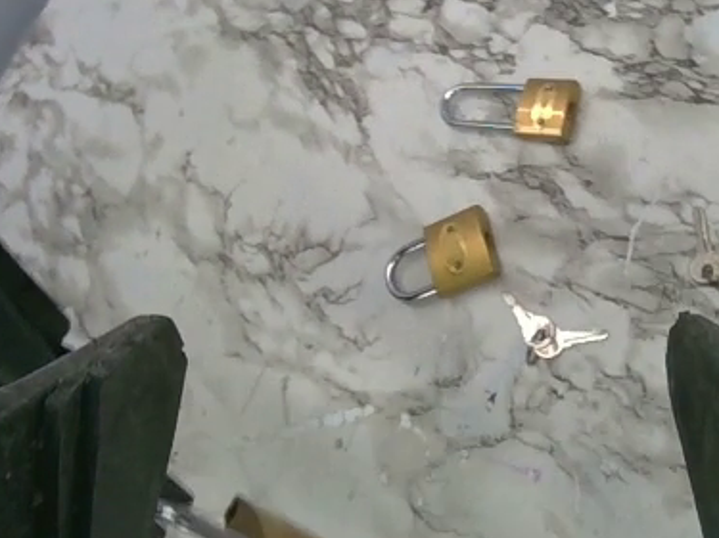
distance from camera to the key @ <551, 334>: 367 millimeters
depth at the surface at <449, 330>: 398 millimeters
the surface at <217, 290> camera range: 491 millimeters
